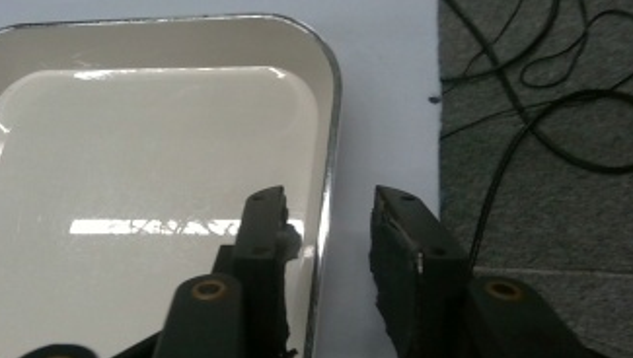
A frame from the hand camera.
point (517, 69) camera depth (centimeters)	82
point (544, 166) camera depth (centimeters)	74
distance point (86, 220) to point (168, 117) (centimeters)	5
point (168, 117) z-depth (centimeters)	15
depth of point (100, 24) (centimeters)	14
